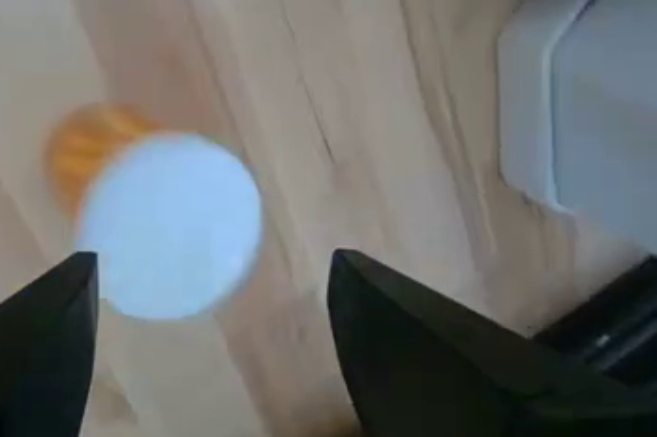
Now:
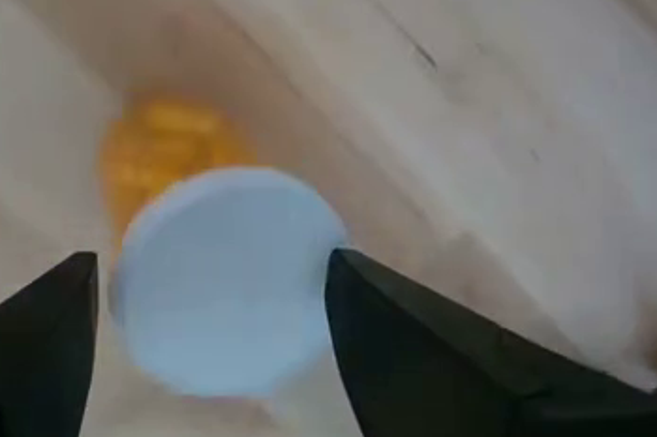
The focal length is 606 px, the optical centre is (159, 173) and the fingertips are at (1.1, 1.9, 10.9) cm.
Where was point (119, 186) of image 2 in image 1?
[64, 173]
